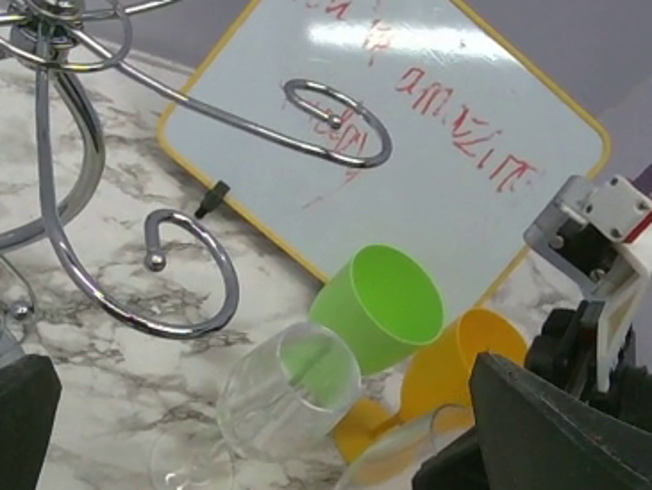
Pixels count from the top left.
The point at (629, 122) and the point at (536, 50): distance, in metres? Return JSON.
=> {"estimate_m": 0.214}
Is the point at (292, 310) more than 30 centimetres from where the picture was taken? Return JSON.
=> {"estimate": true}
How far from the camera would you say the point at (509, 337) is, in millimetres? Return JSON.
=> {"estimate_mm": 554}
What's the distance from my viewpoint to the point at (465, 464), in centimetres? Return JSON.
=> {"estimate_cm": 33.8}
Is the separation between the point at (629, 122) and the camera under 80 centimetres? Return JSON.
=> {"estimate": false}
